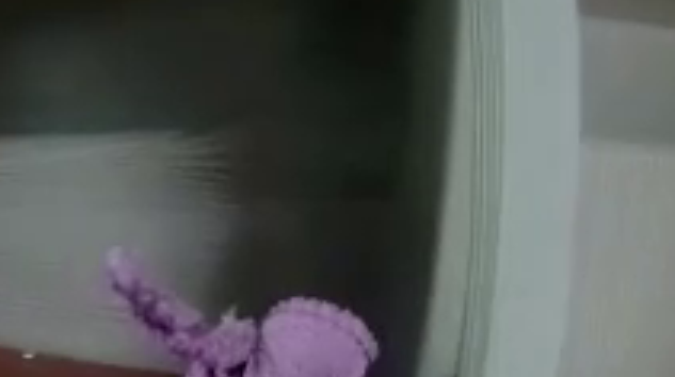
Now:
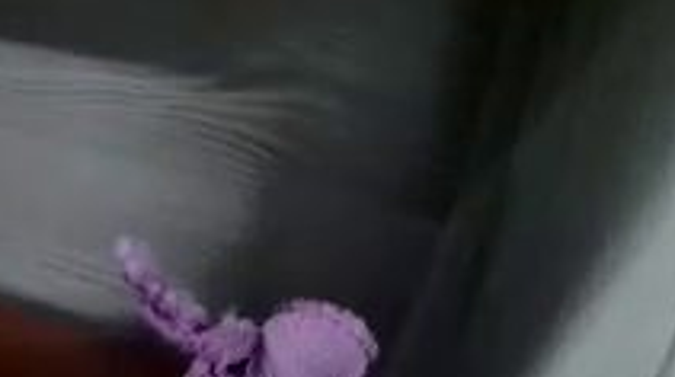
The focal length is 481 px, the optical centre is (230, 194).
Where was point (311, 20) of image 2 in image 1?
[257, 65]
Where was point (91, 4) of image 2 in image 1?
[82, 93]
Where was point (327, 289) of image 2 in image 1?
[320, 290]
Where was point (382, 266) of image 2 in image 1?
[368, 260]
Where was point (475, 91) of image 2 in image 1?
[409, 87]
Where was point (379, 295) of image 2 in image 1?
[372, 287]
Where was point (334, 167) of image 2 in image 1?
[304, 182]
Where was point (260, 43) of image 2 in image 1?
[220, 93]
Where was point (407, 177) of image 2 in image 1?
[370, 175]
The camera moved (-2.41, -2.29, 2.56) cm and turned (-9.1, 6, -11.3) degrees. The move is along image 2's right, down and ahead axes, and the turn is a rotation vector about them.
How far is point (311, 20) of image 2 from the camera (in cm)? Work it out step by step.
Match in image 1: (257, 65)
Lens distortion: too large to triangulate
Depth ≈ 16.7 cm
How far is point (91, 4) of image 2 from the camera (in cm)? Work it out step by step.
Match in image 1: (82, 93)
Lens distortion: too large to triangulate
Depth ≈ 17.8 cm
